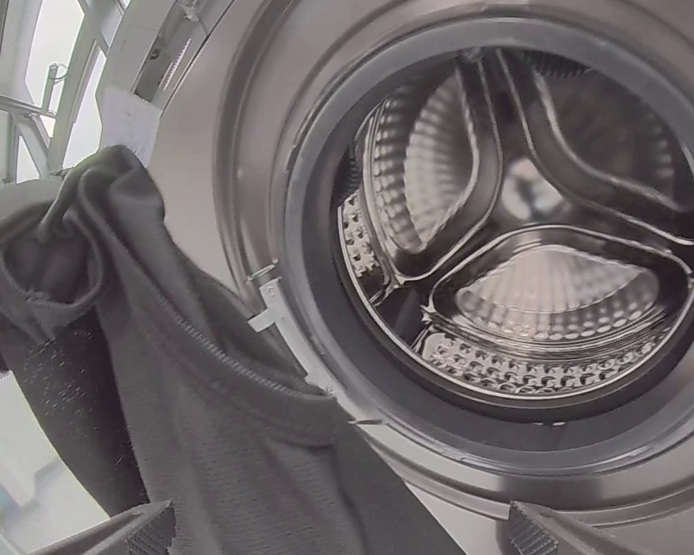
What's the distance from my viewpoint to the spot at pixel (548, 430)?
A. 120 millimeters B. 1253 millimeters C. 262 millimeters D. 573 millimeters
C
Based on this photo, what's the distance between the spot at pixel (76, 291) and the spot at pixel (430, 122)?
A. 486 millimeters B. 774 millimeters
A
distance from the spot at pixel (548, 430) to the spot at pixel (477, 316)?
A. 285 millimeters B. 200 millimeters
A
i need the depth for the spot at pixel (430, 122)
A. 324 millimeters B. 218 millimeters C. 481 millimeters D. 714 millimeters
C
